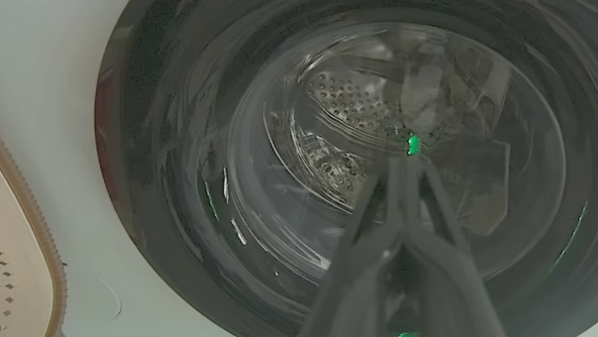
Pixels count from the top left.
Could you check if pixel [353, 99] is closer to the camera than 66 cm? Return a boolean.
True
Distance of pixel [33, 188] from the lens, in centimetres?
It's 57.2 cm away.
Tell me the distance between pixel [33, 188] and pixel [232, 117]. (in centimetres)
Close to 25.6 cm.
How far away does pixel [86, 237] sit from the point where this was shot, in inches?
Estimated at 23.5 in.
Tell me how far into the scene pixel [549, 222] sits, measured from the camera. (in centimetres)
It's 42.3 cm away.
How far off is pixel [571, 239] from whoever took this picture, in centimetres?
Roughly 41.5 cm from the viewpoint.
